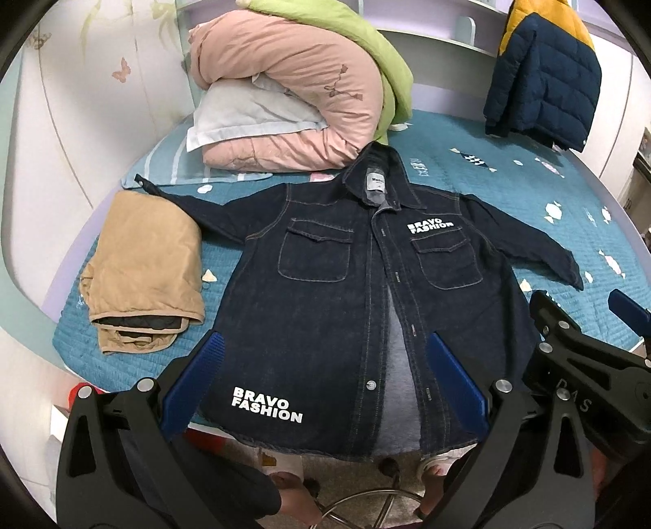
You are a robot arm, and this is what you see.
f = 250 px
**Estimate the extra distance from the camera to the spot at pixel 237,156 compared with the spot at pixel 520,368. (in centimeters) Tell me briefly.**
28cm.

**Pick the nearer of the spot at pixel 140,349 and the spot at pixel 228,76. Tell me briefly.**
I'd say the spot at pixel 140,349.

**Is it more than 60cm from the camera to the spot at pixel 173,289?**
no

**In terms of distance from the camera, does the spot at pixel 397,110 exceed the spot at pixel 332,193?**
yes

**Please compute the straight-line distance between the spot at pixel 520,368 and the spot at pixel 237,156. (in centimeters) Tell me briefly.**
It's about 74cm.

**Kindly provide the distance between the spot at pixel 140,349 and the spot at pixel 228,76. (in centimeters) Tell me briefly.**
~66cm

